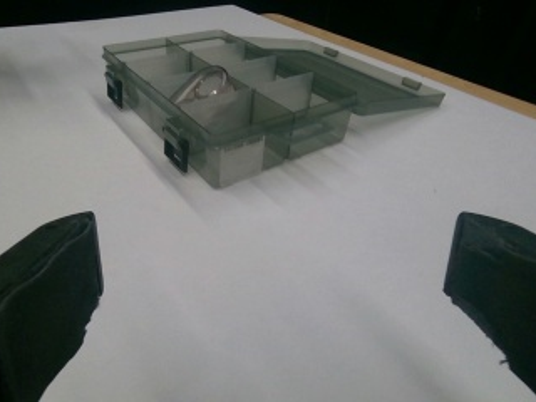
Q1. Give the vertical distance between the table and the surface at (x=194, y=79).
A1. 3.9 centimetres.

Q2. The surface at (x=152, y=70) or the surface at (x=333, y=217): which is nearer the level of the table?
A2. The surface at (x=333, y=217).

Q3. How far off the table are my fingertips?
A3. 7.3 centimetres.

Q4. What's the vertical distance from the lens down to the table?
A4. 14.8 centimetres.

